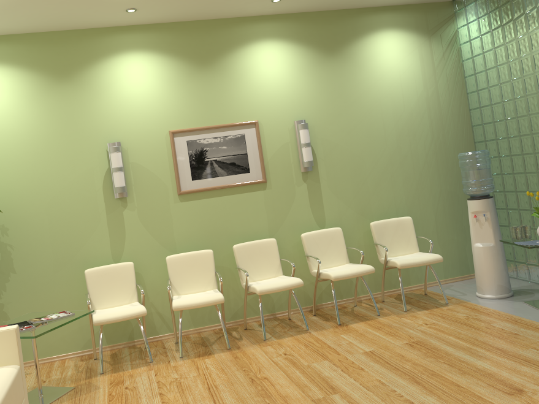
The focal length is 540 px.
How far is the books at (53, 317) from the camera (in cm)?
459.6
